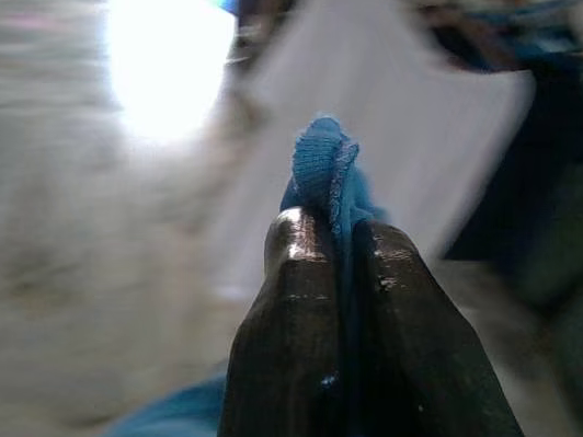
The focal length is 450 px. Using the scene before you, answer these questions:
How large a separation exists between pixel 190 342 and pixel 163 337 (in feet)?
0.18

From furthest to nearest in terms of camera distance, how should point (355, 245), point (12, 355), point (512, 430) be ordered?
point (12, 355)
point (355, 245)
point (512, 430)

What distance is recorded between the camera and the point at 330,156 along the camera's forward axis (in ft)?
0.29

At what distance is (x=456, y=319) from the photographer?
0.207ft

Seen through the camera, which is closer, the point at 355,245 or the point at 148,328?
the point at 355,245

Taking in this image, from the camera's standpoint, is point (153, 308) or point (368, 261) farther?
point (153, 308)

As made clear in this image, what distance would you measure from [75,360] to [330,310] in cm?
96.8

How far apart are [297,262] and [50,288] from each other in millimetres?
1034

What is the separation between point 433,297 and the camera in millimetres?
65

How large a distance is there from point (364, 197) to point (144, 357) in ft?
3.05

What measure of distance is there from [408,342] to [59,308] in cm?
102.3

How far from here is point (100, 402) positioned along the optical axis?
868 millimetres

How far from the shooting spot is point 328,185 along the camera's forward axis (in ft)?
0.29

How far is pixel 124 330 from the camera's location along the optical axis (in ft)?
3.10

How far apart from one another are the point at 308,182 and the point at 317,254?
0.02m

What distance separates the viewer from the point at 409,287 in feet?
0.22

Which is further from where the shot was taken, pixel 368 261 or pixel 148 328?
pixel 148 328

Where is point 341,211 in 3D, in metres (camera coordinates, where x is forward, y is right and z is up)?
(0.084, 0.009, 0.001)

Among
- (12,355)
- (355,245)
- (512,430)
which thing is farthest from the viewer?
(12,355)

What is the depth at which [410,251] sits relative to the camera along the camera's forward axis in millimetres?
74

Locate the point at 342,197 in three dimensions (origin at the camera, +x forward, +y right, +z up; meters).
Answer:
(0.084, 0.010, 0.004)

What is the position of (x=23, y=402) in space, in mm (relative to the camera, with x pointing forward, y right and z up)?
(859, -500, -344)

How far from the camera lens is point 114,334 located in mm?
933
